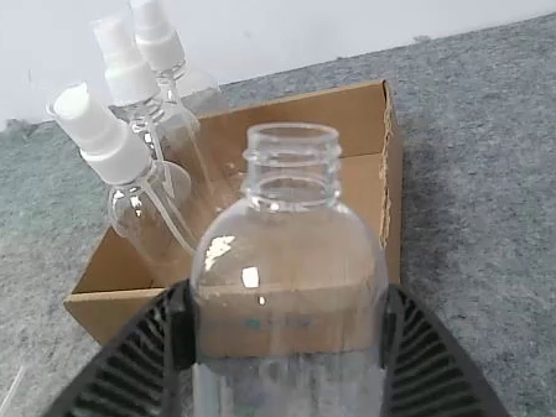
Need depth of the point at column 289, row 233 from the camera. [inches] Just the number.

4

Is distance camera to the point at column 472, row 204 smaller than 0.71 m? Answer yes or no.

Yes

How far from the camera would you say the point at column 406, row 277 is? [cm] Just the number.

28

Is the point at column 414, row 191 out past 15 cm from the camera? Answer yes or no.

Yes

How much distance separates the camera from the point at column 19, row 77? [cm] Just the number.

55

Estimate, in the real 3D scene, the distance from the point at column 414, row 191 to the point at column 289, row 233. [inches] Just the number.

9

